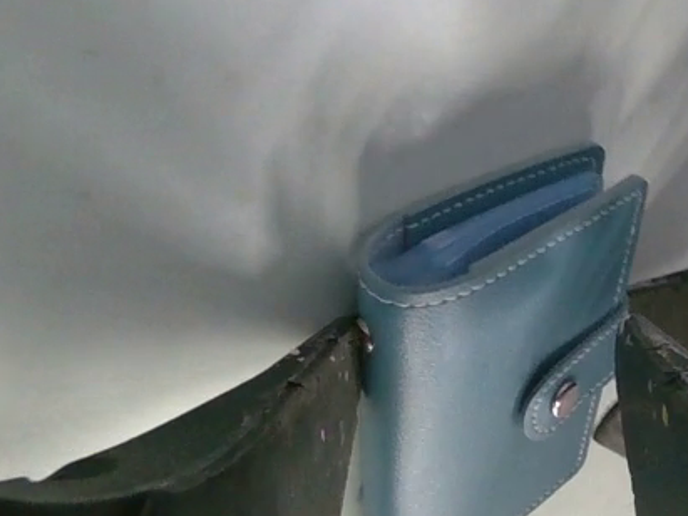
| the spot at pixel column 178, row 290 z distance from camera | 129 mm |
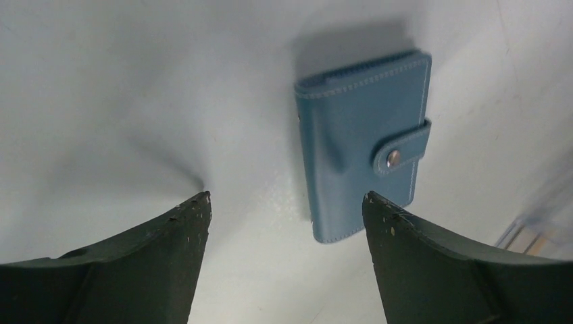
| the spot at pixel column 37, row 55 z distance from camera | 97 mm |
